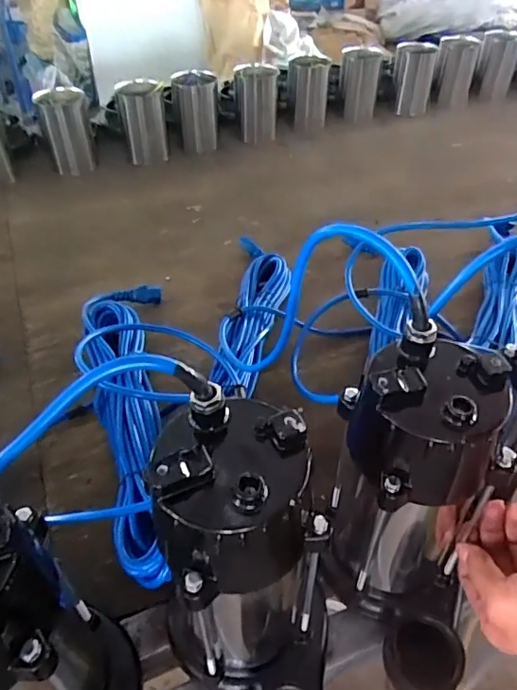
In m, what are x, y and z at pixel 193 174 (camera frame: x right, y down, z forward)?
(-0.131, -0.344, 1.066)

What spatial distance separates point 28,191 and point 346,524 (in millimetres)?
888

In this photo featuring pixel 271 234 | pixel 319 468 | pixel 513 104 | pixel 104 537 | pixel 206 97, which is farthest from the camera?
pixel 513 104

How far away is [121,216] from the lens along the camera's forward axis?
942mm

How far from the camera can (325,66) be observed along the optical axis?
1.165 metres

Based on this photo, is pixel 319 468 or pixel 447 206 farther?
pixel 447 206

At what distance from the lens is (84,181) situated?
1.042 metres

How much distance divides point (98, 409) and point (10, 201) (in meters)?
0.607

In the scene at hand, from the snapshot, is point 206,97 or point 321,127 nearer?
point 206,97

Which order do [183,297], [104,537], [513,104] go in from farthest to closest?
1. [513,104]
2. [183,297]
3. [104,537]

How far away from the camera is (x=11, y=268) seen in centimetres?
84.1

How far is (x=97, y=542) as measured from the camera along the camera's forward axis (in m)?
0.496

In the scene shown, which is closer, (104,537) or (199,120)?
(104,537)

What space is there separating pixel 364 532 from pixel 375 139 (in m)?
0.955

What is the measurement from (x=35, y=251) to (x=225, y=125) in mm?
601

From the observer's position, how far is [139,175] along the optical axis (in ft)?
3.472

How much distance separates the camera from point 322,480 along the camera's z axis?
53.9 cm

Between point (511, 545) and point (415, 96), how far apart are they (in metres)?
1.191

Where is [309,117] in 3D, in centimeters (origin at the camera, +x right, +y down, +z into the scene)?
(11.4, -51.5, 119.1)

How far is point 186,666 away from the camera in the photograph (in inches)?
15.68

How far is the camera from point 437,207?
0.971 m

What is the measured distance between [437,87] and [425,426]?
1.302m

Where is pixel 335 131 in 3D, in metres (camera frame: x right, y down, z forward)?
(0.178, -0.492, 1.215)
